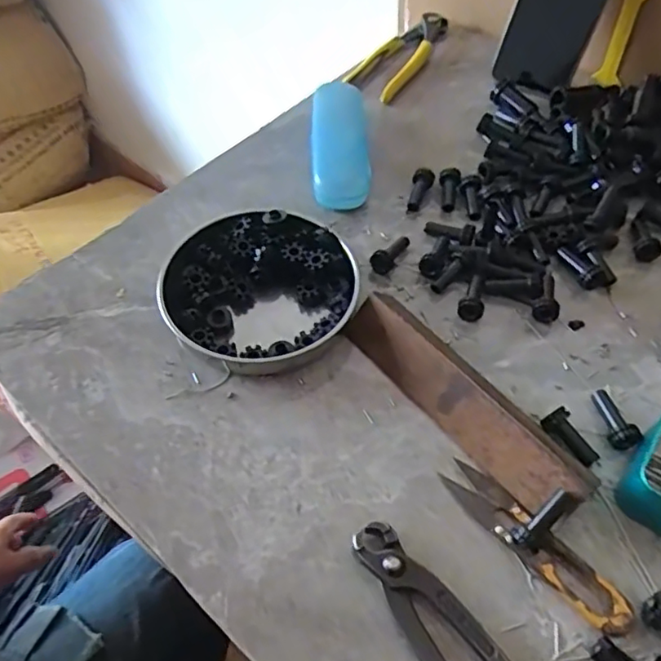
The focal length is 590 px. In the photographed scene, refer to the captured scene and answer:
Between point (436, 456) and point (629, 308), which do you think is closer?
point (436, 456)

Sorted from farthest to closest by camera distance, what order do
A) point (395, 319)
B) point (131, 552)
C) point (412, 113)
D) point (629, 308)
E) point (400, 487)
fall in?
point (412, 113) → point (131, 552) → point (629, 308) → point (395, 319) → point (400, 487)

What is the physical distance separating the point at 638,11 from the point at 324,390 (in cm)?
48.7

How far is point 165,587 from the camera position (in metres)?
0.500

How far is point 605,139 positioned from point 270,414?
0.388m

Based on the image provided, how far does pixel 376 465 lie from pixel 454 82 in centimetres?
44.1

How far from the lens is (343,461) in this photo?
36.8cm

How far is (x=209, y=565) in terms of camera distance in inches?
12.98

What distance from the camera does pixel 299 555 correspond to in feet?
1.091

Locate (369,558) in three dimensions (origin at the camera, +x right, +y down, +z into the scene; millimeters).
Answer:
(21, 125, 321)

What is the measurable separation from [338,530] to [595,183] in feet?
1.199

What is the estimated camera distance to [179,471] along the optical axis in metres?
0.363

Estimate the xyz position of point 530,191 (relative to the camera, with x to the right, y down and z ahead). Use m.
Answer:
(0.169, -0.118, 0.510)

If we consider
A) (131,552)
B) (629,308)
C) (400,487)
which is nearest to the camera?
(400,487)

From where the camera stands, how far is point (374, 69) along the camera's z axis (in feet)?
2.120

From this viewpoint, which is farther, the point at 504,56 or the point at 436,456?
the point at 504,56

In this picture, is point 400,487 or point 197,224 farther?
point 197,224

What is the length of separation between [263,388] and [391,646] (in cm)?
17.5

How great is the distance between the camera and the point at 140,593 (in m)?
0.491

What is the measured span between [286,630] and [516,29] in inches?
23.23

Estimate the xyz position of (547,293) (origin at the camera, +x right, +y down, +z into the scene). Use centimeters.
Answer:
(15.6, -2.7, 43.7)

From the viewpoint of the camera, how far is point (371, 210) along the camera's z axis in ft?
1.674

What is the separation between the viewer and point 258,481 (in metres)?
0.360
